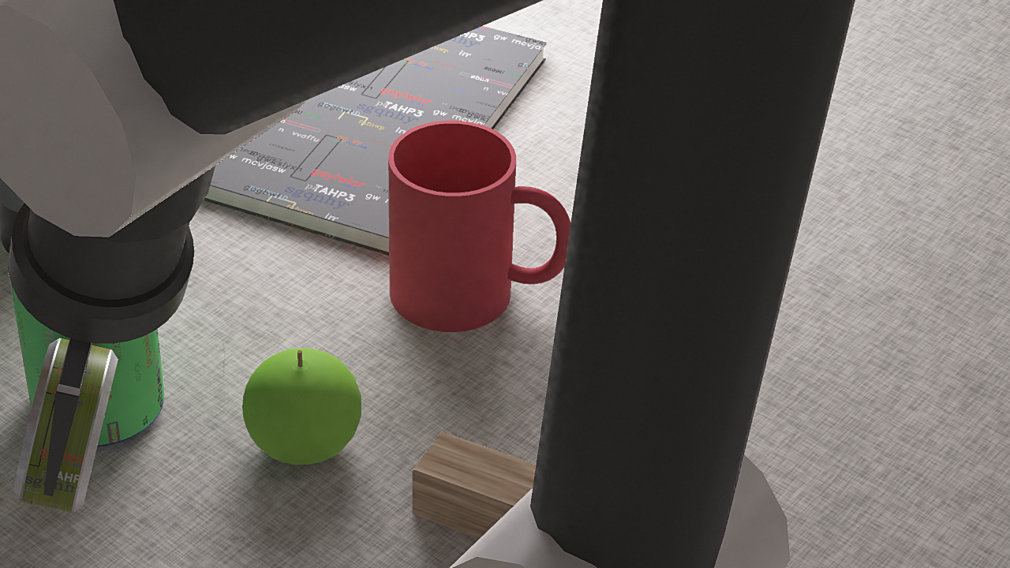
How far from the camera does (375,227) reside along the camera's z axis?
4.059 ft

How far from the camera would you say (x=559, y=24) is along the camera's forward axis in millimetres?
1451

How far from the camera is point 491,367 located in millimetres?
1163

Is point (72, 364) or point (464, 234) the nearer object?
point (72, 364)

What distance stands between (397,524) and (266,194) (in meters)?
0.284

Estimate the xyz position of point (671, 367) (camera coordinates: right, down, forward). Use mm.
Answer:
(56, 28, 665)

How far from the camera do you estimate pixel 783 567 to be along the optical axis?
2.641 feet

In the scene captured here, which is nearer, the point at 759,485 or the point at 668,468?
the point at 668,468

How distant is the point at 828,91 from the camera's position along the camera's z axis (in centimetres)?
60.9

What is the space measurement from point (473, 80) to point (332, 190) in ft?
0.508

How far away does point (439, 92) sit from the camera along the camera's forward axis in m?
1.352

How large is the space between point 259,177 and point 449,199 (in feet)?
0.646

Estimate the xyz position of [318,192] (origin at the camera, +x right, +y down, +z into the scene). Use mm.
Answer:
(-118, -58, 1262)

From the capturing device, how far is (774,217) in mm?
629

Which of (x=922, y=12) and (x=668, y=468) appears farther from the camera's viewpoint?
(x=922, y=12)

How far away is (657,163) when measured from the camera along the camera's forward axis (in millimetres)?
612

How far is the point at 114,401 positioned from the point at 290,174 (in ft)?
0.813

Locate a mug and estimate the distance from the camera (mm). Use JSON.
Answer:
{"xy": [461, 230], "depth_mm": 1137}
